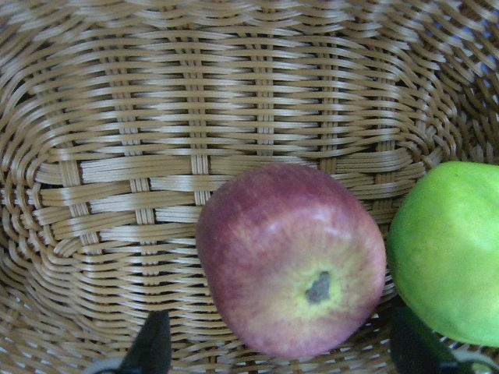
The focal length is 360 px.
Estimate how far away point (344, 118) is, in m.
0.192
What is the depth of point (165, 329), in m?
0.140
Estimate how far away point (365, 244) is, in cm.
13.4
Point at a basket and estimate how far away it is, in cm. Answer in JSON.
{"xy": [137, 103], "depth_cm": 17.6}
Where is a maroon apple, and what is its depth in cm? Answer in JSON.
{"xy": [291, 247], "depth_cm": 12.9}
